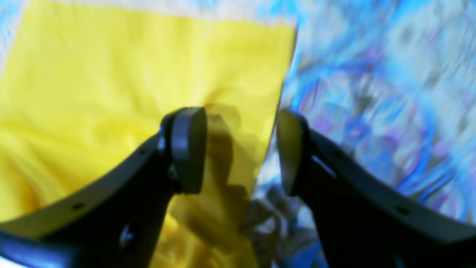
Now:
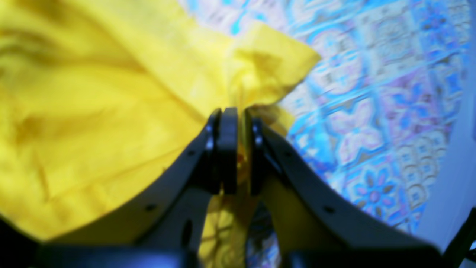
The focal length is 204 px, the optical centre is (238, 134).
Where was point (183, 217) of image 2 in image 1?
on the gripper
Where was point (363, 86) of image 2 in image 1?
[423, 170]
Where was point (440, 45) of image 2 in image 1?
out of view
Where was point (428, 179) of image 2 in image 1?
out of view
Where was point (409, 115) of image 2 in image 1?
out of view
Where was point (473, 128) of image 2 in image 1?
out of view
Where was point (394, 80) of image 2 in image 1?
out of view
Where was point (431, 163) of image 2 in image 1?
out of view
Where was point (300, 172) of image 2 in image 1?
on the gripper
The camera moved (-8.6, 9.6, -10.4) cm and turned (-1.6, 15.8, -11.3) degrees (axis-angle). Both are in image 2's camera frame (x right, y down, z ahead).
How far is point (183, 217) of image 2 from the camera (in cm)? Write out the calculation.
Match in image 1: it moves with the camera, so can't triangulate
Estimated depth: about 6.6 cm
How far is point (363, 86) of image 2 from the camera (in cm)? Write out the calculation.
Match in image 1: (423, 170)
Lens distortion: small
Corrected for the turn = (423, 170) rotated by (1.6, -15.8, 11.3) degrees = (331, 183)
Parallax in y = 183 - 86 = 97 px
Pixels from centre = 183 - 134 = 49 px
Depth = (focal length * move down - pixels from centre * move ahead) / parallax = (204 * 9.6 - 49 * (-10.4)) / 97 = (1958.4 - (-509.6)) / 97 = 2468 / 97 = 25.4 cm
